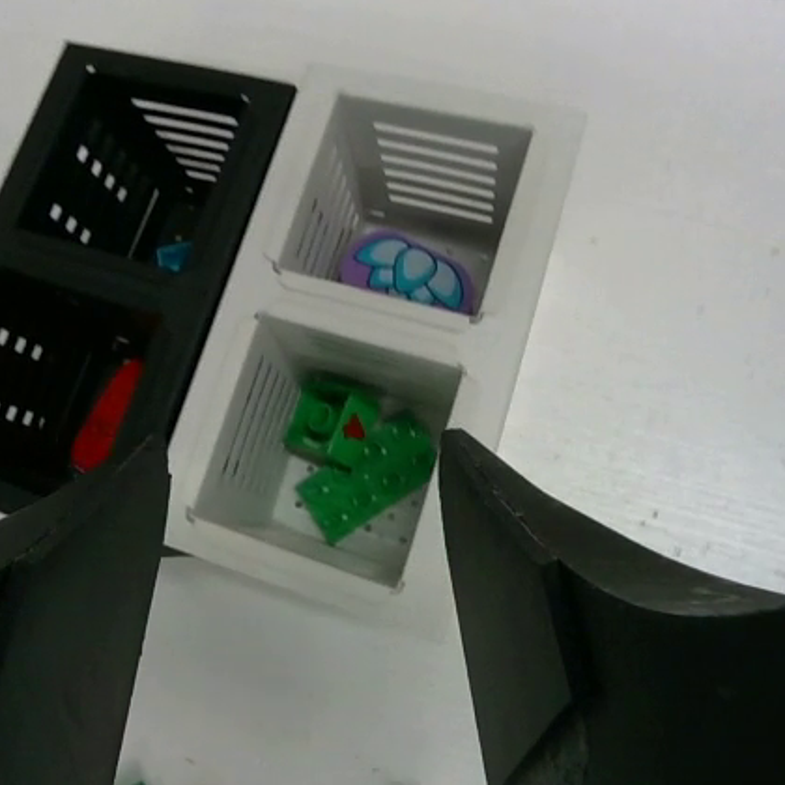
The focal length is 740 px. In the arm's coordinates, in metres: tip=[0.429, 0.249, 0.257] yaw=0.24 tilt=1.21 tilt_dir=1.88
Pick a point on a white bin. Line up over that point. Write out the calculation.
White bin: pixel (344, 309)
Going straight down, the gripper lands at: (402, 536)
Error right in the image ~ -0.007 m
Error up in the image ~ 0.068 m
Image right, in the arm's axes = (cos(yaw), sin(yaw)) = (cos(0.24), sin(0.24)) = (0.971, 0.238)
Image up, in the arm's axes = (-sin(yaw), cos(yaw)) = (-0.238, 0.971)
Move = error right * image right + error up * image up = -0.007 * (0.971, 0.238) + 0.068 * (-0.238, 0.971) = (-0.023, 0.064) m
Target = tip + move = (0.429, 0.249) + (-0.023, 0.064) = (0.406, 0.313) m
Length of the move = sqrt((-0.023)**2 + 0.064**2) = 0.068 m
Already lined up (within 0.02 m)? 0.068 >= 0.02, so no
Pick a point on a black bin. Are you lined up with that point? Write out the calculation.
Black bin: pixel (55, 142)
Going straight down, the gripper lands at: (402, 536)
Error right in the image ~ -0.126 m
Error up in the image ~ 0.150 m
Image right, in the arm's axes = (cos(yaw), sin(yaw)) = (cos(0.24), sin(0.24)) = (0.971, 0.238)
Image up, in the arm's axes = (-sin(yaw), cos(yaw)) = (-0.238, 0.971)
Move = error right * image right + error up * image up = -0.126 * (0.971, 0.238) + 0.150 * (-0.238, 0.971) = (-0.158, 0.116) m
Target = tip + move = (0.429, 0.249) + (-0.158, 0.116) = (0.271, 0.365) m
Length of the move = sqrt((-0.158)**2 + 0.116**2) = 0.196 m
Lined up (within 0.02 m)? 0.196 >= 0.02, so no
